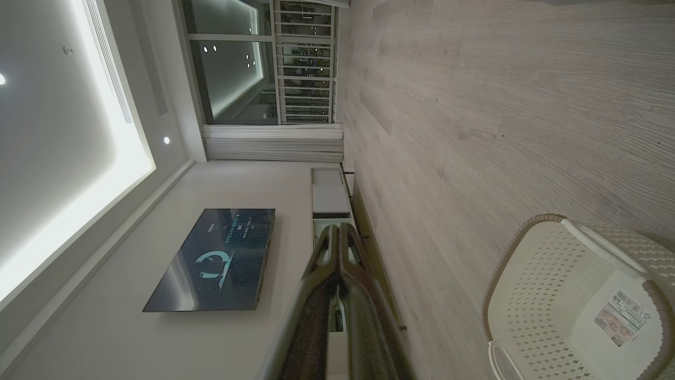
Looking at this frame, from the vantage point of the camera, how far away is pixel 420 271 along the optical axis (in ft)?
4.128

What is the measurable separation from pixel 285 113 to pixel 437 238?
152.01 inches

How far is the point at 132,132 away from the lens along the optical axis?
3246 millimetres

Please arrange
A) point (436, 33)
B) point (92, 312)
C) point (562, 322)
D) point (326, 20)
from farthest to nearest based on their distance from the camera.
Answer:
point (326, 20) → point (92, 312) → point (436, 33) → point (562, 322)

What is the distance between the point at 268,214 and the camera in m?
2.800

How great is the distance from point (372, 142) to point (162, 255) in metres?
2.106

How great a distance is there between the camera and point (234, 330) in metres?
1.734

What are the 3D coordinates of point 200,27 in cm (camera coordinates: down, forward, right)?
(-256.5, 405.7, -213.6)

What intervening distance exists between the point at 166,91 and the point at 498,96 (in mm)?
4485

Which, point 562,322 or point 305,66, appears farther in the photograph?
point 305,66

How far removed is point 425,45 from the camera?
114.2 centimetres

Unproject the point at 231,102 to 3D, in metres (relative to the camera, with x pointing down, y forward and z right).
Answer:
(-1.514, 4.499, -1.801)

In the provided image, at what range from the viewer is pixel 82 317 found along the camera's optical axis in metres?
1.788

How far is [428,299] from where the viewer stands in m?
1.176

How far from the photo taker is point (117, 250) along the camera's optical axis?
7.837ft

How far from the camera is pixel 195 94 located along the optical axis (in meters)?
4.087

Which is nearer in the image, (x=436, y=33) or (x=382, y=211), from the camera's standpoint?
(x=436, y=33)

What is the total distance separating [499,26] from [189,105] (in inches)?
169.87

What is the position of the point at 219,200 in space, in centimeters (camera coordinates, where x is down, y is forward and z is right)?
(11.4, 319.7, -142.9)

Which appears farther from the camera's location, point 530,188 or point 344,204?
point 344,204

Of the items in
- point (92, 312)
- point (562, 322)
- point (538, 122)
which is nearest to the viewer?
point (562, 322)

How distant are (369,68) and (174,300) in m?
2.370

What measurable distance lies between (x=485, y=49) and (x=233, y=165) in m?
3.963
